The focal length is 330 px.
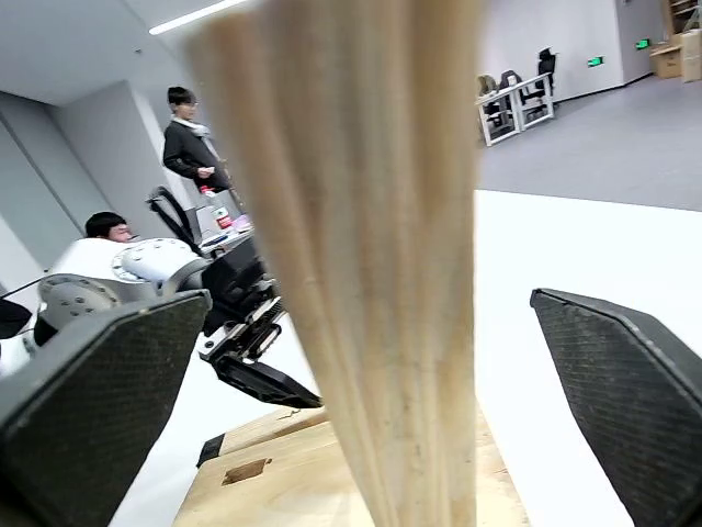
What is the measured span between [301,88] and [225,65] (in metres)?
0.012

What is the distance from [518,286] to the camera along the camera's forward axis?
1.276 ft

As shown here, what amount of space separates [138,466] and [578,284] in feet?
1.277

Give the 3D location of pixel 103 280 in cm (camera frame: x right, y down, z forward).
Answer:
(-20.8, 0.0, 26.6)

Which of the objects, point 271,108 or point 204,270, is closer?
point 271,108

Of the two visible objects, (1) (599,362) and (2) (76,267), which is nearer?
(1) (599,362)

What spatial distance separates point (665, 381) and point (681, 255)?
0.375m

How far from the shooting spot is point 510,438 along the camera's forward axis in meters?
0.228

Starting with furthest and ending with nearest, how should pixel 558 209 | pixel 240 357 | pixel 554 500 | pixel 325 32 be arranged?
pixel 558 209 → pixel 240 357 → pixel 554 500 → pixel 325 32

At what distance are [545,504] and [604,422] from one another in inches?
6.27

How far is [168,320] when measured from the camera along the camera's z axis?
3.07 inches

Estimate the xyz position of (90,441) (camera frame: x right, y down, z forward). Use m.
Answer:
(-0.047, 0.027, 0.056)

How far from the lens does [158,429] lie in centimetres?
7.5

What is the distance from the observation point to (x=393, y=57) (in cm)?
4.6

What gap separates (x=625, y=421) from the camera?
0.208 ft

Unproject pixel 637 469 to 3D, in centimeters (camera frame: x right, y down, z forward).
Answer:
(5.1, 3.5, 6.1)

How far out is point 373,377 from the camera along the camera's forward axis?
0.263 ft

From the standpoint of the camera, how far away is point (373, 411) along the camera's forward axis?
83 millimetres

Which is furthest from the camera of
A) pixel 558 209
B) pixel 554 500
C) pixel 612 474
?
pixel 558 209

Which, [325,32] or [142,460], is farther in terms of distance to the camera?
[142,460]

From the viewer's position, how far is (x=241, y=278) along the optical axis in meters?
0.245

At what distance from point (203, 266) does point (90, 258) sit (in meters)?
0.089

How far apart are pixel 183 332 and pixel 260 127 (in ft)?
0.185
